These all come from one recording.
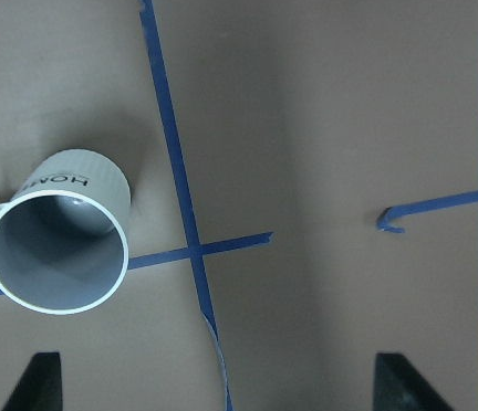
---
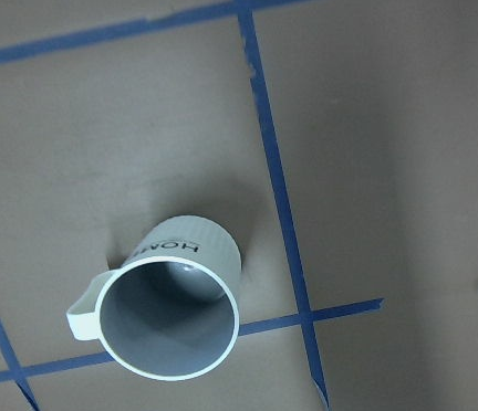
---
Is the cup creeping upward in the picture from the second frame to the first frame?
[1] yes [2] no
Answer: [1]
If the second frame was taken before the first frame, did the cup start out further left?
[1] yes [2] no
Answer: [2]
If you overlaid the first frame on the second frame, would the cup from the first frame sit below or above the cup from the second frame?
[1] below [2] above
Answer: [2]
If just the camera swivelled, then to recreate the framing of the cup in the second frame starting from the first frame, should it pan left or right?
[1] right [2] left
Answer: [2]
